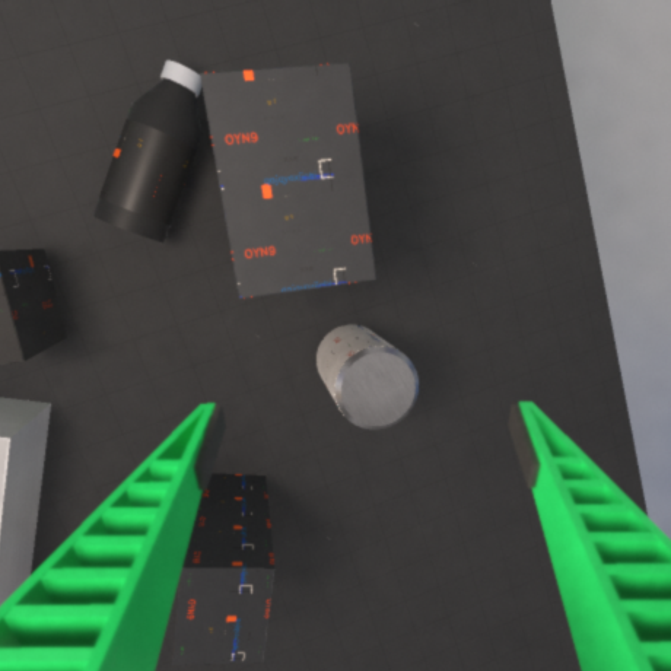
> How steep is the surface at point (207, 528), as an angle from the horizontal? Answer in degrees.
90°
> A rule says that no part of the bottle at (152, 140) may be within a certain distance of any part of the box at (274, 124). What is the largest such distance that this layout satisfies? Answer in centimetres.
1 centimetre
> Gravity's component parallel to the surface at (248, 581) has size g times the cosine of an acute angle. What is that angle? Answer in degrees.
90°
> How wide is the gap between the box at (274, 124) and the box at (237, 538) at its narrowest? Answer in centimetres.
19 centimetres
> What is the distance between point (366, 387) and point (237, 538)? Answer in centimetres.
15 centimetres
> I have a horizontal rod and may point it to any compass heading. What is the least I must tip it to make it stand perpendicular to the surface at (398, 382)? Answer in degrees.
90°
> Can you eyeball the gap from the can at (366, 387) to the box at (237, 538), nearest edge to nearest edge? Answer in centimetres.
11 centimetres
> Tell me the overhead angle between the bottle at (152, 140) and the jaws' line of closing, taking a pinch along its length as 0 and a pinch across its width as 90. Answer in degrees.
67°
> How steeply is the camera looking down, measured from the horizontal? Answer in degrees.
77°
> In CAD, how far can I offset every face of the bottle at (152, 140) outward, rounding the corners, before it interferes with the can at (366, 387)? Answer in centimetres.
16 centimetres
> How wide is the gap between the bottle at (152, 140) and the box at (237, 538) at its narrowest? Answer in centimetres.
21 centimetres
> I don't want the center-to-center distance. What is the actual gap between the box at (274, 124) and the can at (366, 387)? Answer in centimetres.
6 centimetres
